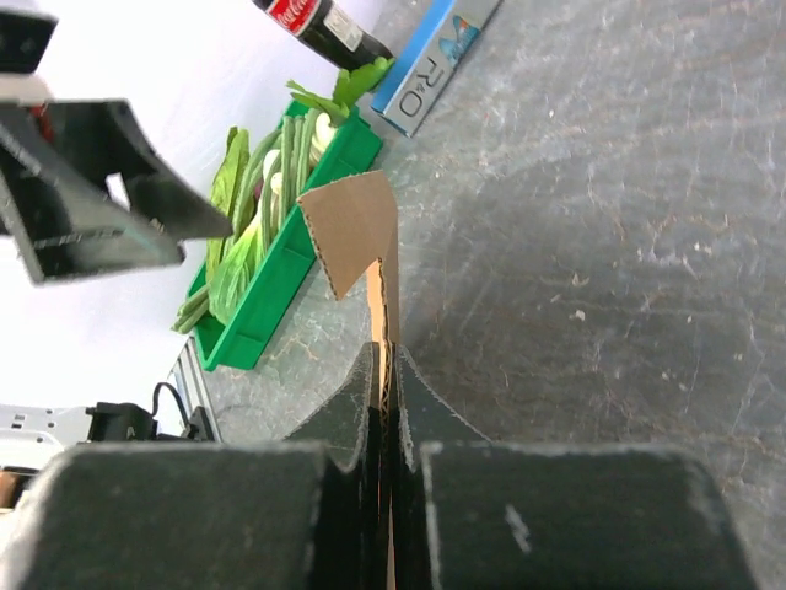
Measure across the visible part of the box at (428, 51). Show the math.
Actual size ≈ 5.6 cm
Endpoints: (411, 40), (455, 69)
Size in the image = sqrt((455 - 411)^2 + (69 - 40)^2) = 53 px
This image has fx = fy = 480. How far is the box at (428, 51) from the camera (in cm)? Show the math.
Distance = focal length * actual size / size in the image = 480 * 5.6 / 53 = 50.7 cm
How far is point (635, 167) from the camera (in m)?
0.312
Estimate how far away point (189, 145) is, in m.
0.768
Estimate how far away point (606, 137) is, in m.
0.339
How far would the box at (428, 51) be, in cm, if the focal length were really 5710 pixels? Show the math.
Distance = focal length * actual size / size in the image = 5710 * 5.6 / 53 = 603.3 cm
